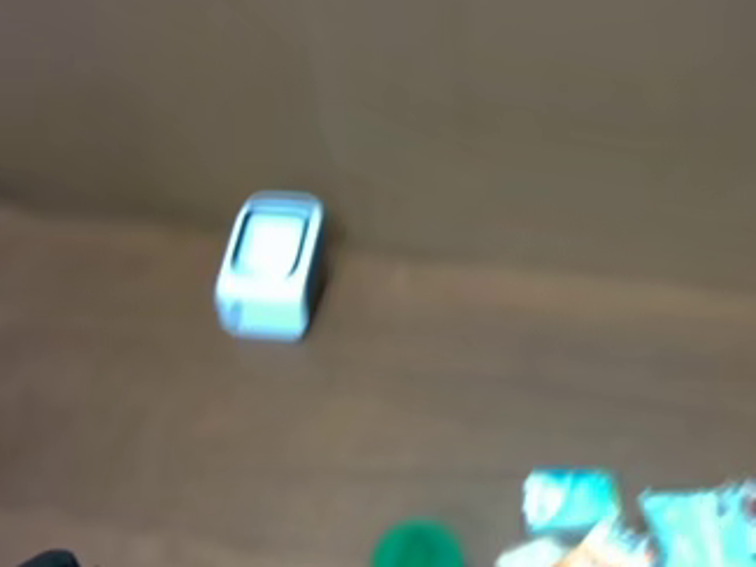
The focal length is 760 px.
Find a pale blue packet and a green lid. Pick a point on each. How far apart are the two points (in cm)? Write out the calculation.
Pale blue packet: pixel (571, 496), depth: about 61.7 cm
Green lid: pixel (415, 561), depth: about 52.5 cm
Gap across the image: about 12.1 cm
Depth gap = 61.7 - 52.5 = 9.2 cm
Total distance = sqrt(gap across the image^2 + depth gap^2) = sqrt(12.1^2 + 9.2^2) = 15.2 cm
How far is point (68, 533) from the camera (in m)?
0.643
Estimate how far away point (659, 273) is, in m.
0.824
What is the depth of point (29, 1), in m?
0.731
